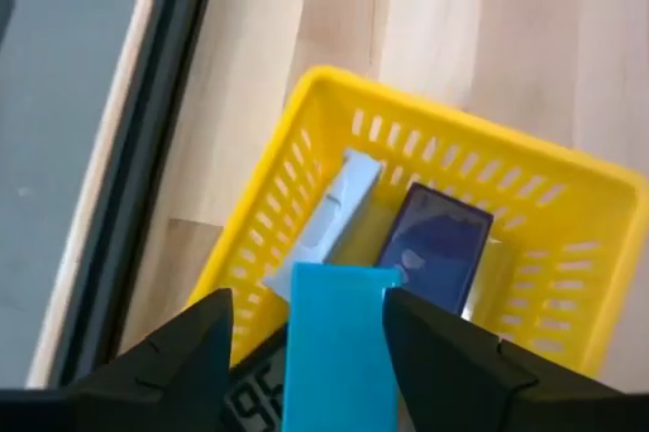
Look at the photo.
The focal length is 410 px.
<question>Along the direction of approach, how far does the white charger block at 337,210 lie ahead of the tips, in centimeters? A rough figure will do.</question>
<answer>5 cm along the approach axis.</answer>
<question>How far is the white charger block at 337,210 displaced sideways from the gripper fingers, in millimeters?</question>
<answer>Close to 13 mm right.</answer>
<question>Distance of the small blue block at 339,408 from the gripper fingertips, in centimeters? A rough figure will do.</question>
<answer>Something like 3 cm.</answer>
